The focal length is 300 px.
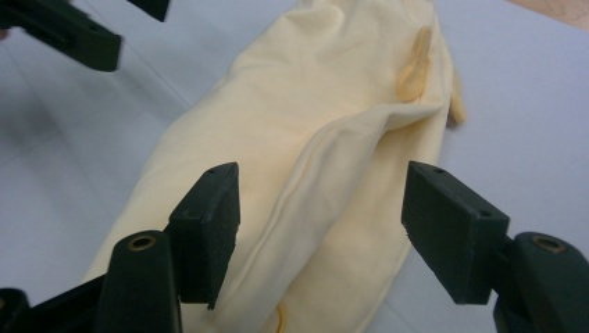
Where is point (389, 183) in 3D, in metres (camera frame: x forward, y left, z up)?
(0.189, -0.060, -0.011)

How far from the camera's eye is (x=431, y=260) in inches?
3.32

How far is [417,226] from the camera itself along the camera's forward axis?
0.09m

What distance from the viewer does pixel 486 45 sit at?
10.58 inches

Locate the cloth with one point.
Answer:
(313, 125)

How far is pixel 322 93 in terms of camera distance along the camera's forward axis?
0.22 m

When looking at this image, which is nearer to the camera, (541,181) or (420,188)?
(420,188)

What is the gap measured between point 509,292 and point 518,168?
6.98 inches

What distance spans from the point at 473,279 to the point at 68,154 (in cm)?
27.4

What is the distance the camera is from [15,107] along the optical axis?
26.3 cm

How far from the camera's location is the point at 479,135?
0.22 metres

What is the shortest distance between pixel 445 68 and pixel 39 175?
0.31 metres

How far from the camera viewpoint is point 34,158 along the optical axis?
23.3 centimetres

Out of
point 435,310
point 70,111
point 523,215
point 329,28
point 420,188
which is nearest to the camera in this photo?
point 420,188

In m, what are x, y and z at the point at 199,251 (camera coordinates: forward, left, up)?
(0.067, 0.021, -0.019)

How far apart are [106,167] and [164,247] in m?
0.20

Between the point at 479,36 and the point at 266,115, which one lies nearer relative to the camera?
the point at 266,115

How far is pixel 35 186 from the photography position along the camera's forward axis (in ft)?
0.72
